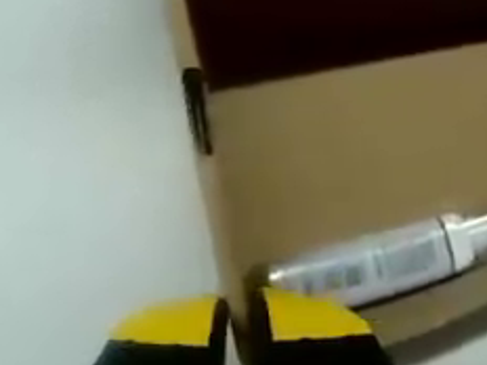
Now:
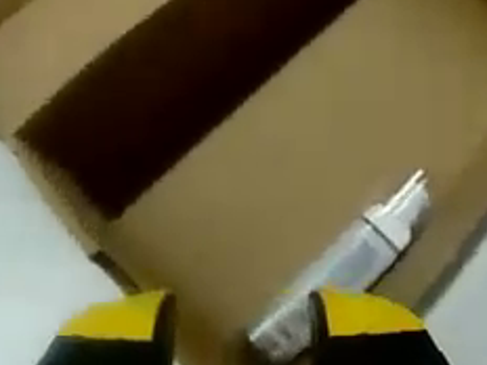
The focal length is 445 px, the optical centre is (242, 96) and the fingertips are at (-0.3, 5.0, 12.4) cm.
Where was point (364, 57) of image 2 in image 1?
out of view
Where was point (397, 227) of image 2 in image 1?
[465, 246]
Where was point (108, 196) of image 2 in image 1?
[217, 65]
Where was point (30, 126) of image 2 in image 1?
out of view
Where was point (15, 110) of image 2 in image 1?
out of view
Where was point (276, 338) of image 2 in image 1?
[295, 288]
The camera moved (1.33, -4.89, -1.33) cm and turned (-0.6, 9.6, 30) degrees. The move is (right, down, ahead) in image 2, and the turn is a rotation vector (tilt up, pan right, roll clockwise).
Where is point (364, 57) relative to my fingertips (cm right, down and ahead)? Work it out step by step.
In image 1: out of view, so can't triangulate
Depth by eye ≈ 27.0 cm
Right of the camera ≈ 7.6 cm
Down from the camera ≈ -2.4 cm
Offset = (right, down, depth) − fingertips = (7.6, -2.4, 27.0) − (-0.3, 5.0, 12.4) = (7.9, -7.4, 14.6) cm
If I closed now, would that point be between the fingertips? no
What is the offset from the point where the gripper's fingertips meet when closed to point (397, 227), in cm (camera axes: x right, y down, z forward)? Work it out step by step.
In image 1: (465, 246)
Lens distortion: too large to triangulate
Depth by eye ≈ 19.9 cm
Right of the camera ≈ 7.5 cm
Down from the camera ≈ 6.3 cm
Offset = (right, down, depth) − fingertips = (7.5, 6.3, 19.9) − (-0.3, 5.0, 12.4) = (7.8, 1.3, 7.5) cm
If I closed now, would that point be between the fingertips? no
